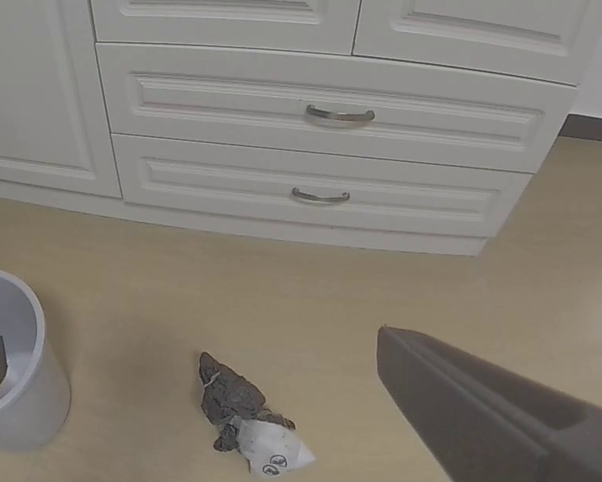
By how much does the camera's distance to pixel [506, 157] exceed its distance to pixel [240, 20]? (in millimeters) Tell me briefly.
Approximately 210 mm.
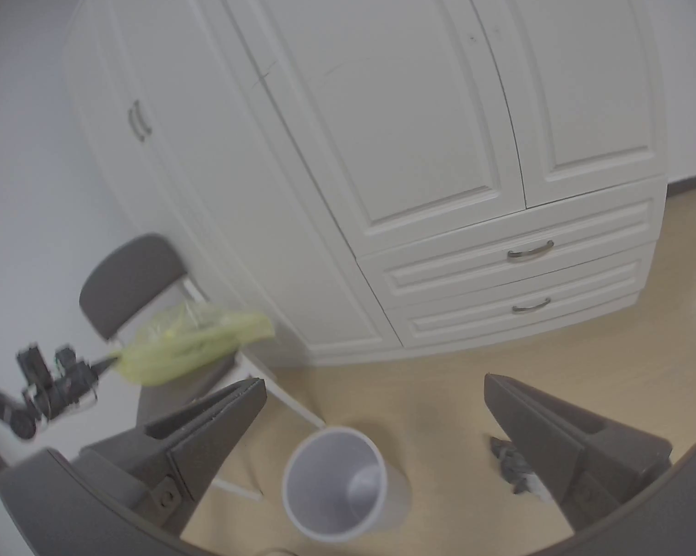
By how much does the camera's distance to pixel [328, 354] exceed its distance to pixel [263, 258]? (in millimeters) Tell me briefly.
Approximately 243 mm.
